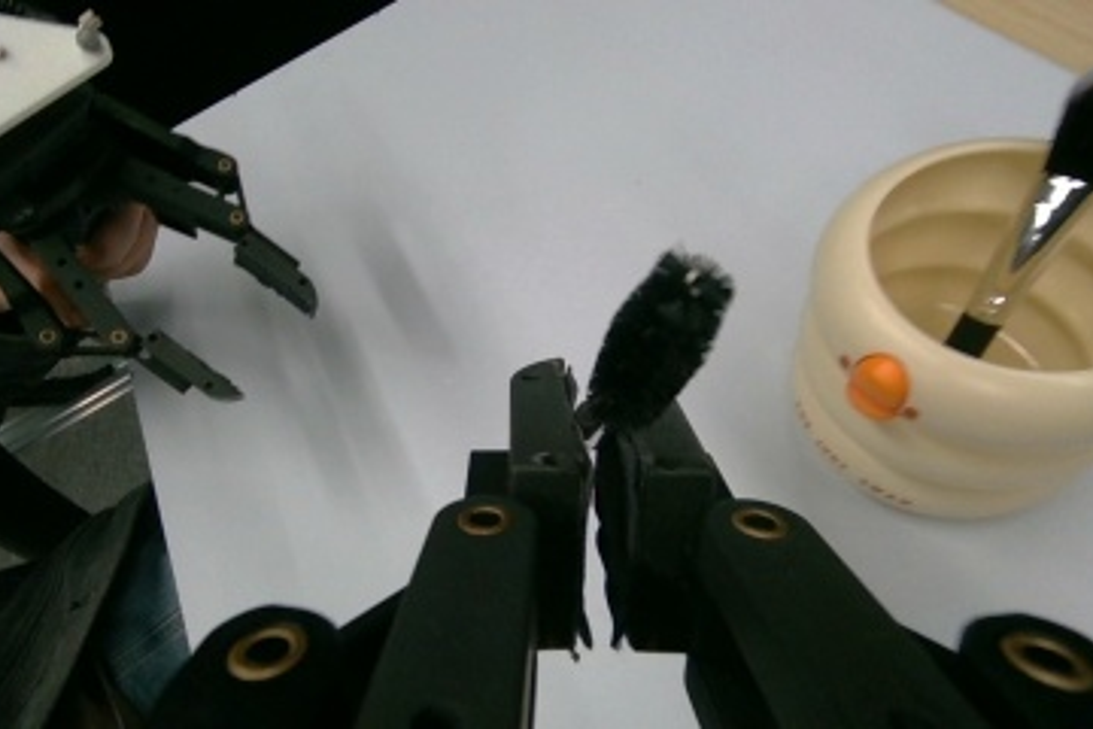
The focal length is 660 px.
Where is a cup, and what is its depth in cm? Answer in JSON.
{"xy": [960, 432], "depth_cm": 17.9}
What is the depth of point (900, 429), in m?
0.195
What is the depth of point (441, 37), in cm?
46.1
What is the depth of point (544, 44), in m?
0.427
